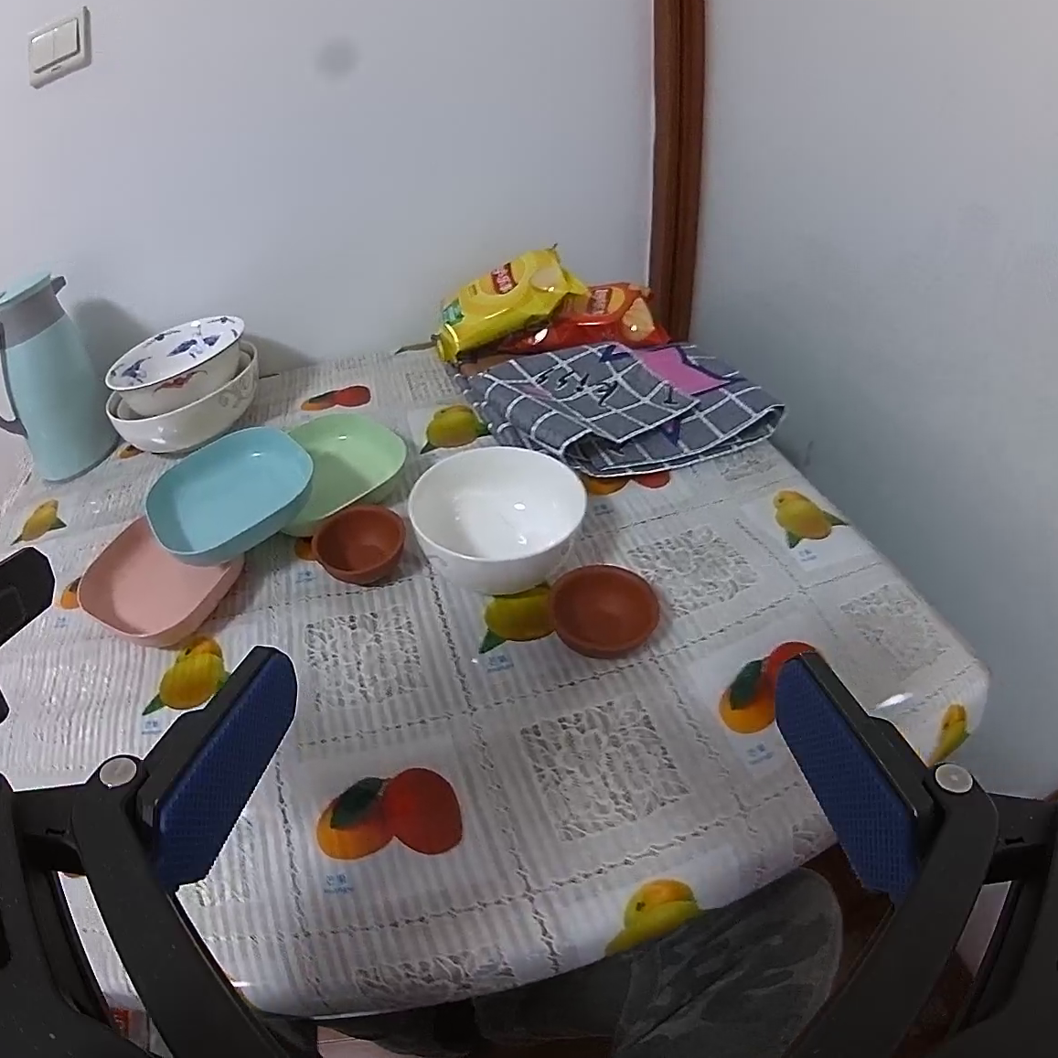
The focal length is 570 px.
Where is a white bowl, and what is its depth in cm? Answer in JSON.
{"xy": [496, 515], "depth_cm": 43.9}
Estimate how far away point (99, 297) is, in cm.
53.1
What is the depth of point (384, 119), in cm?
56.2
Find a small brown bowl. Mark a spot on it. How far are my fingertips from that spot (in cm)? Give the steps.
Where the fingertips would meet: pixel (541, 648), depth ≈ 12.9 cm
Small brown bowl: pixel (603, 610), depth ≈ 36.4 cm
Forward = object depth - fingertip depth = 36.4 - 12.9 = 23.5 cm
Right of the fingertips ≈ 4.3 cm
Down from the fingertips ≈ 4.1 cm
Total distance = sqrt(forward^2 + right^2 + down^2) = sqrt(23.5^2 + 4.3^2 + 4.1^2) = 24.2 cm
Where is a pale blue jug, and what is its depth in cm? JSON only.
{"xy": [55, 391], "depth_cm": 46.0}
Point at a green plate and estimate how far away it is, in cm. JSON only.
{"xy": [354, 453], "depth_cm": 51.8}
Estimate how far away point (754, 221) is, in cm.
61.7
